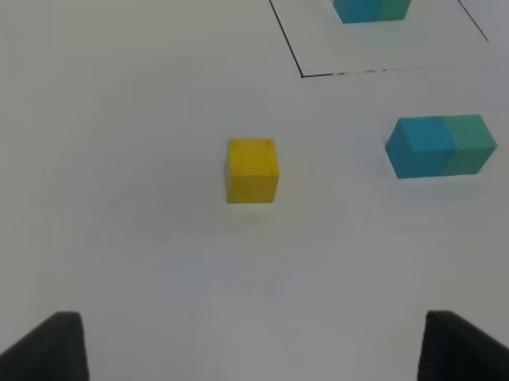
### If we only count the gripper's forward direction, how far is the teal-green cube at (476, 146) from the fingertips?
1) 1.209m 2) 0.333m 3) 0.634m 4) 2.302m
2)

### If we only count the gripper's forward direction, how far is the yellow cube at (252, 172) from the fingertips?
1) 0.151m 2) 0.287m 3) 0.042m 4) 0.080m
2)

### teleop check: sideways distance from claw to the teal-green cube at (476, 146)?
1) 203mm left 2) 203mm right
2)

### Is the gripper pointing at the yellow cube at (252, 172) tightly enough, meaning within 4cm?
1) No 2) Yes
1)

